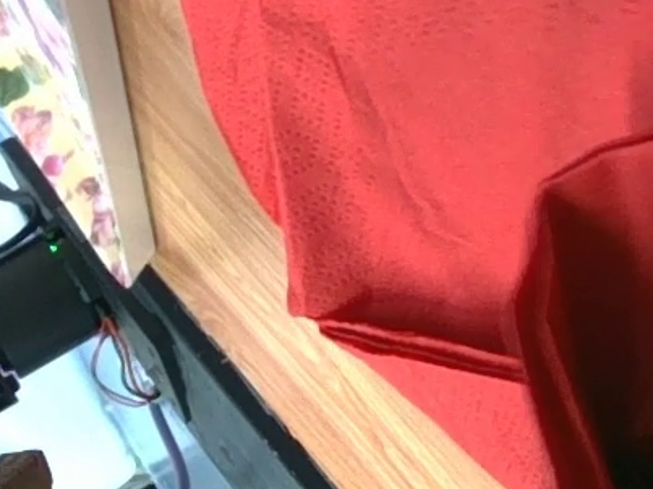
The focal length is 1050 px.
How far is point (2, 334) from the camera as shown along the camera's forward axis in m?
0.529

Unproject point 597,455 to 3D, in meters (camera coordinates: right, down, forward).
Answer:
(0.029, 0.023, 0.112)

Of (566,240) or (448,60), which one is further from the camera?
(448,60)

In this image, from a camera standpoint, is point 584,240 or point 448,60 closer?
point 584,240

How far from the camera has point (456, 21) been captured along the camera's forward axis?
0.134m

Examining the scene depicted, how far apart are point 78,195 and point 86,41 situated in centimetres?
16.3

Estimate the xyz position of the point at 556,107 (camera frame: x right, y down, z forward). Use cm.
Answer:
(2.7, -1.6, 12.5)

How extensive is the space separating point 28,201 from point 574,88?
505mm

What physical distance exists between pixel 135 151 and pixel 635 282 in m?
0.257

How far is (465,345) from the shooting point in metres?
0.169

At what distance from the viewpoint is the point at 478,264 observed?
0.514ft

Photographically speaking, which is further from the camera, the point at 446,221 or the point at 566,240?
the point at 446,221

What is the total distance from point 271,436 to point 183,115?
0.177 meters

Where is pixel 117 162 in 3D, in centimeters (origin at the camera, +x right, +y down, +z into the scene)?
(-6.7, -2.6, 34.2)

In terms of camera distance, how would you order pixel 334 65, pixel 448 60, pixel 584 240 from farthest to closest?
pixel 334 65, pixel 448 60, pixel 584 240

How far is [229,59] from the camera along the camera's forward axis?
19.4 cm

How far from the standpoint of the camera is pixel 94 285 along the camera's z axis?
54.2cm

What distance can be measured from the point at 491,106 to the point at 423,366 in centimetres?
6.2

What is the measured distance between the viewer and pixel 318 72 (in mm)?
170

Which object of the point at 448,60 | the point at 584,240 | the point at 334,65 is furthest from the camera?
the point at 334,65

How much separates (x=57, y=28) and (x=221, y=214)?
87mm

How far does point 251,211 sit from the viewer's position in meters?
0.273

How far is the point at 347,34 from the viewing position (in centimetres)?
15.9
